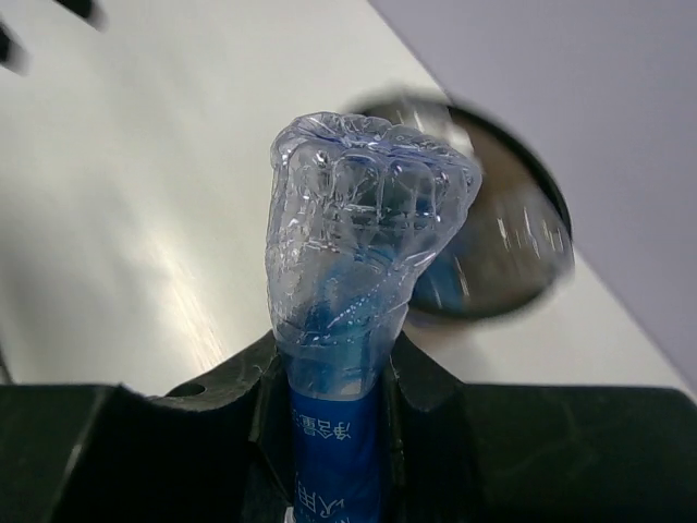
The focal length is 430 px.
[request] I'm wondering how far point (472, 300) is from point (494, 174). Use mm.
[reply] 132
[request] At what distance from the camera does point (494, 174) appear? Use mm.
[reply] 360
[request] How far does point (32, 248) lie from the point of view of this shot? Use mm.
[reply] 436
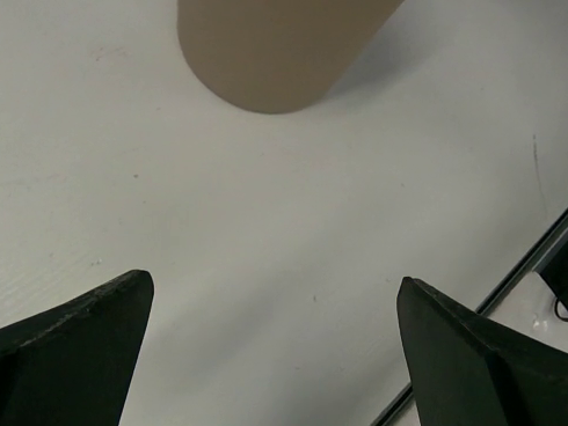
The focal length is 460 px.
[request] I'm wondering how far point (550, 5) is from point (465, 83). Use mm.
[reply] 207
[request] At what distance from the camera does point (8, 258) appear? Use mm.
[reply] 325
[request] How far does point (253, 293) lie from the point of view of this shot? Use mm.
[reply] 369
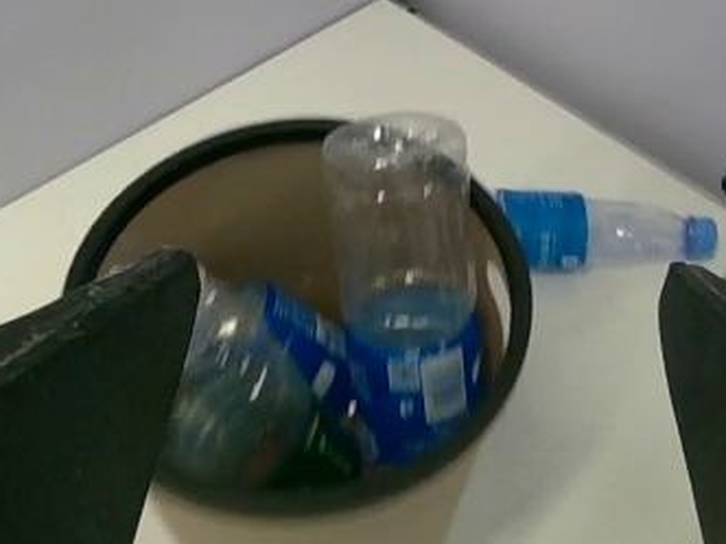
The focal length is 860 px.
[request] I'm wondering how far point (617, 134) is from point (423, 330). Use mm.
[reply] 521
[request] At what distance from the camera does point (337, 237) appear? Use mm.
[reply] 393
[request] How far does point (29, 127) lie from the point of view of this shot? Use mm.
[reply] 692
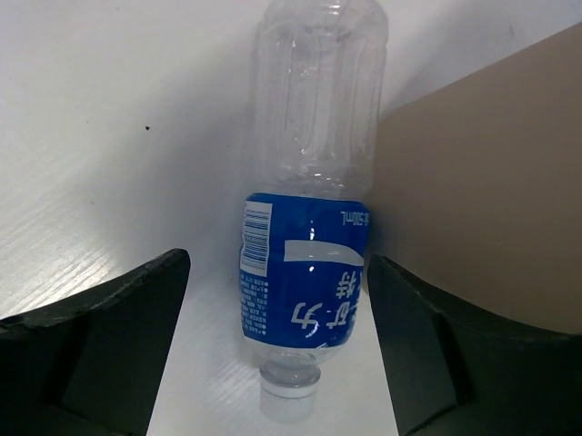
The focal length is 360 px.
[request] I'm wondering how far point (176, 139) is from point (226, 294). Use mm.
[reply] 92
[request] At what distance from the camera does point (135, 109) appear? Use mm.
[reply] 186
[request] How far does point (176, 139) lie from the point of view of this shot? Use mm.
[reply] 194
